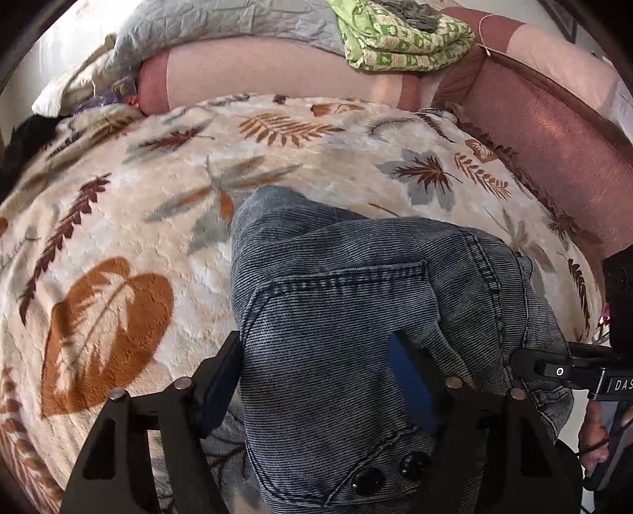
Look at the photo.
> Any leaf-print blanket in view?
Yes
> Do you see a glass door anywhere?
No
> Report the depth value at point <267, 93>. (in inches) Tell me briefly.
Roughly 18.1 inches from the viewpoint.
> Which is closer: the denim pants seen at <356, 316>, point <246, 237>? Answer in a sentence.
The denim pants seen at <356, 316> are closest.
